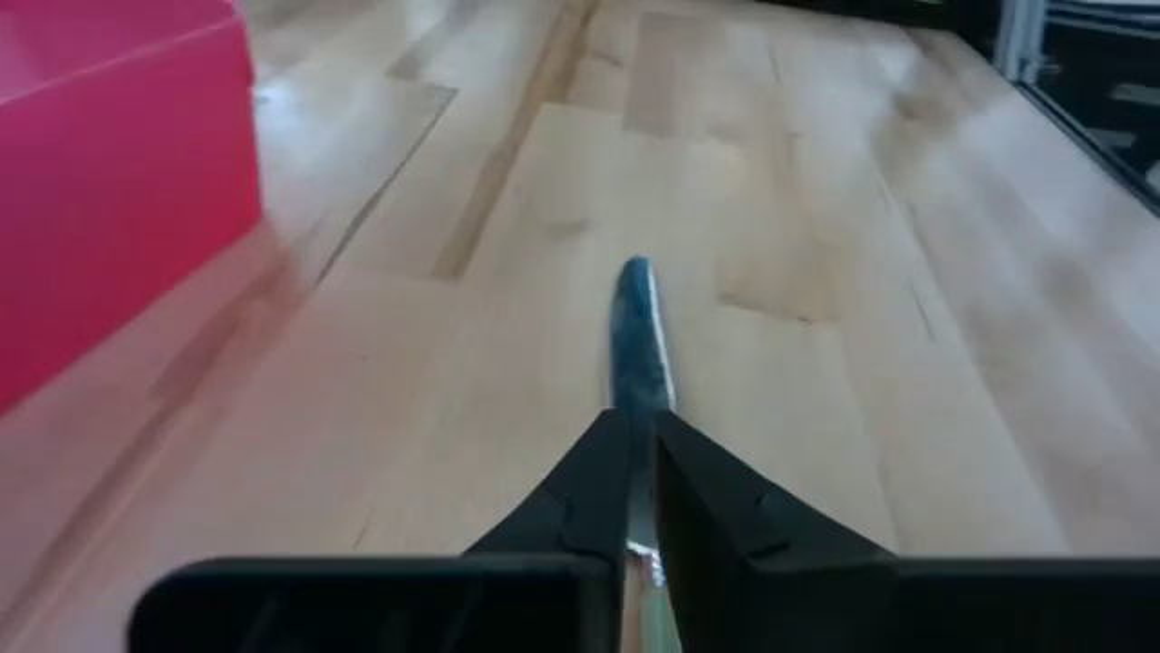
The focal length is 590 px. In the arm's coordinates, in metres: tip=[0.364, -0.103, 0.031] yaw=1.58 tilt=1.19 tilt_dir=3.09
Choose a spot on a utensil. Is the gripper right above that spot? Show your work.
Utensil: pixel (637, 345)
Spot straight below the gripper: (603, 545)
Error right in the image ≈ 0.012 m
Error up in the image ≈ 0.063 m
Image right, in the arm's axes = (cos(yaw), sin(yaw)) = (cos(1.58), sin(1.58)) = (-0.009, 1.000)
Image up, in the arm's axes = (-sin(yaw), cos(yaw)) = (-1.000, -0.009)
Move = error right × image right + error up × image up = 0.012 × (-0.009, 1.000) + 0.063 × (-1.000, -0.009) = (-0.063, 0.011) m
Goal = tip + move = (0.364, -0.103) + (-0.063, 0.011) = (0.301, -0.092) m
Distance to move = √((-0.063)² + 0.011²) = 0.064 m
Lined up (within 0.02 m)? 0.064 ≥ 0.02, so no
